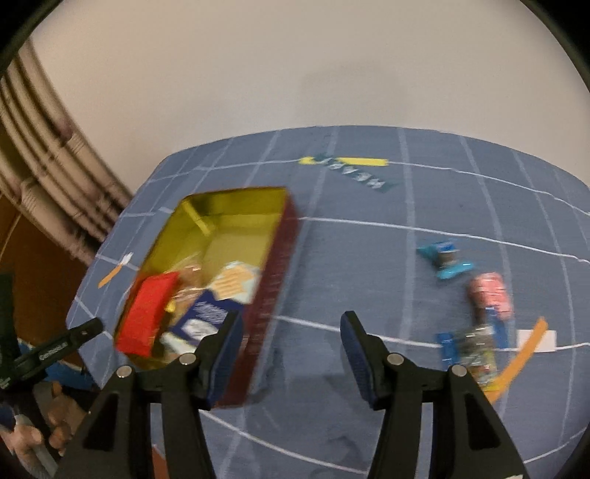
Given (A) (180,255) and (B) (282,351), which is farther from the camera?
(A) (180,255)

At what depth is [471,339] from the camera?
0.13 meters

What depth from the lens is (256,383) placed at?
0.19m

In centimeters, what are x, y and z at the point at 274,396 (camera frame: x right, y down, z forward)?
(-1.5, 12.8, 17.6)

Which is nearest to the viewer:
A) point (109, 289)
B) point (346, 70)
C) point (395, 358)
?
point (395, 358)

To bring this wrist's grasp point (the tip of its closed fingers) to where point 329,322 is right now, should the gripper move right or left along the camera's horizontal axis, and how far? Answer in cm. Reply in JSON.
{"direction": "right", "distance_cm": 3.5}

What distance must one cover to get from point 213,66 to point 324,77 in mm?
235

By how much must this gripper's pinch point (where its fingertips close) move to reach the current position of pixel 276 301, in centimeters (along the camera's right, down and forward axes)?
(-1.6, 1.1, 9.6)

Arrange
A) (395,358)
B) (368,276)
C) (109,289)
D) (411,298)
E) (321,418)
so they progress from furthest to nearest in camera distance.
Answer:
(109,289) → (368,276) → (411,298) → (321,418) → (395,358)

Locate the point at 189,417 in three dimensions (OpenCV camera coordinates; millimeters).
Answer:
(-28, 45, 46)

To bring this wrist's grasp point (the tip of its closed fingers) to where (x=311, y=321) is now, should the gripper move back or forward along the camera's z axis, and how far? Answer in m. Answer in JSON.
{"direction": "forward", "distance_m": 0.078}

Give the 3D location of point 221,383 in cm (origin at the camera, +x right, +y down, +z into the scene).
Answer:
(-2.5, 4.6, 6.9)

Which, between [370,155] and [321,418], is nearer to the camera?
[321,418]

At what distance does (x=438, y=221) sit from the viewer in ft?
0.73

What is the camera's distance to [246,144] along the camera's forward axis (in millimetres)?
447

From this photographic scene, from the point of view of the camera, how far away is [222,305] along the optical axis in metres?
0.19

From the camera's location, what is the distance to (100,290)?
33.9cm

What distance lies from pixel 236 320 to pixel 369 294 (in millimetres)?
146

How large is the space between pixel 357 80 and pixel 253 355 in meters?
0.44

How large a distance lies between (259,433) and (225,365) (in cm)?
14.5

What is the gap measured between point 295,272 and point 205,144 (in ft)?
1.56

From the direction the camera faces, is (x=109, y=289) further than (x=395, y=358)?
Yes

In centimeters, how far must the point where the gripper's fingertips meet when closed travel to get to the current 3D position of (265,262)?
7.8

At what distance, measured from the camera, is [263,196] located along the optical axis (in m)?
0.27

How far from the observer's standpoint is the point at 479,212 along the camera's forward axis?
8.26 inches

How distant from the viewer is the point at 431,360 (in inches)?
6.02

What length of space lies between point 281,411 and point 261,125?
512 millimetres
